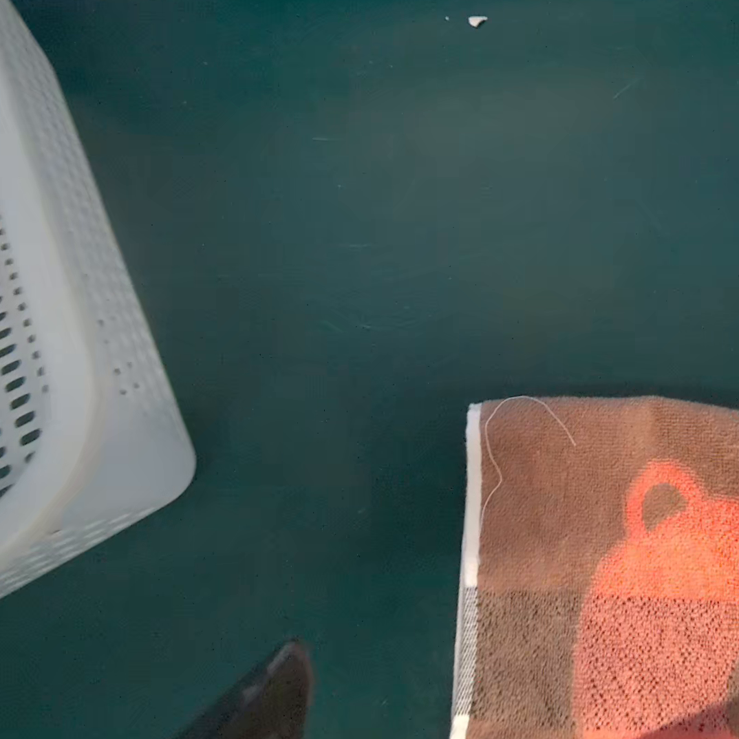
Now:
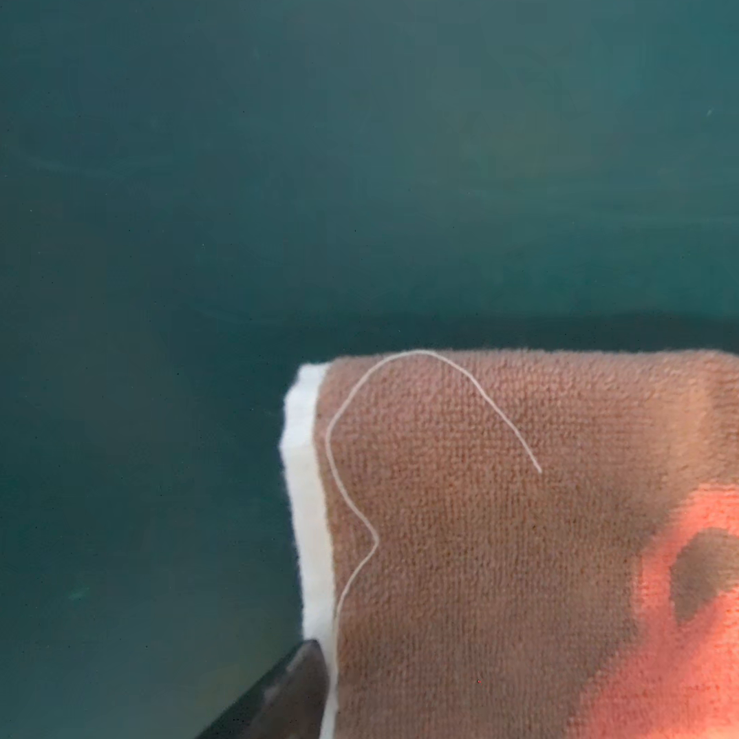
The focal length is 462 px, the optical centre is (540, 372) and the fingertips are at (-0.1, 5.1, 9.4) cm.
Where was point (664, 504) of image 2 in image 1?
[634, 466]
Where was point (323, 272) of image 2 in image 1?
[482, 362]
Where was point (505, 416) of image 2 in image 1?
[560, 422]
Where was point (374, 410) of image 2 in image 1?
[505, 420]
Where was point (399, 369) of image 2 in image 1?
[513, 403]
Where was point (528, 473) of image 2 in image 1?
[570, 448]
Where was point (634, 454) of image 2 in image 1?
[618, 440]
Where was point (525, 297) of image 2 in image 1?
[578, 372]
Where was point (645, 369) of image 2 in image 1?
[622, 402]
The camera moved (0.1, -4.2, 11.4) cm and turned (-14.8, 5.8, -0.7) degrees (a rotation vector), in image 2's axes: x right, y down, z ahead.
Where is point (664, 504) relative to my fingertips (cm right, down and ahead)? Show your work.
Same point in image 1: (634, 466)
Lens distortion: small
Without the rotation = (634, 466) rotated by (14.8, -5.8, 0.7) degrees = (584, 346)
Shift in y = 346 - 504 = -158 px
Pixels from centre = 346 - 372 = -26 px
Depth = (focal length · move down - pixels from centre · move ahead) / shift = (462 · (-4.2) - (-26) · 11.4) / (-158) = (-1940.4 - (-296.4)) / (-158) = -1644 / (-158) = 10.4 cm
Right of the camera ≈ 2.8 cm
Down from the camera ≈ 2.8 cm
From the fingertips = (right, down, depth) - fingertips = (2.8, 2.8, 10.4) - (-0.1, 5.1, 9.4) = (2.9, -2.3, 1.0) cm
Between the fingers? no
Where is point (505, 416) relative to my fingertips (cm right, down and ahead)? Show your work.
Same point in image 1: (560, 422)
Lens distortion: small
Without the rotation = (560, 422) rotated by (14.8, -5.8, 0.7) degrees = (513, 302)
Shift in y = 302 - 416 = -114 px
Pixels from centre = 302 - 372 = -70 px
Depth = (focal length · move down - pixels from centre · move ahead) / shift = (462 · (-4.2) - (-70) · 11.4) / (-114) = (-1940.4 - (-798)) / (-114) = -1142.4 / (-114) = 10.0 cm
Right of the camera = (x - centre x) · depth / focal length = (505 - 540) · 10.0 / 462 = -0.8 cm
Down from the camera = (y - centre y) · depth / focal length = (416 - 372) · 10.0 / 462 = 1.0 cm
From the fingertips = (right, down, depth) - fingertips = (-0.8, 1.0, 10.0) - (-0.1, 5.1, 9.4) = (-0.7, -4.1, 0.6) cm
Between the fingers? no
